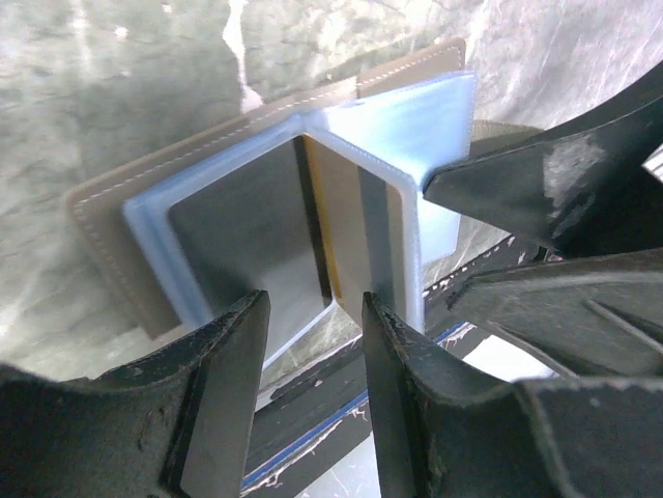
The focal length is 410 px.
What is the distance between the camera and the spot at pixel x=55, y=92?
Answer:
About 3.8 inches.
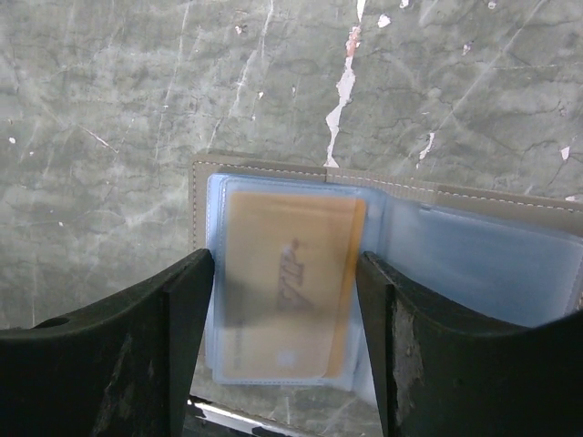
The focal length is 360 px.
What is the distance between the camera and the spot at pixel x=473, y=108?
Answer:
About 5.1 inches.
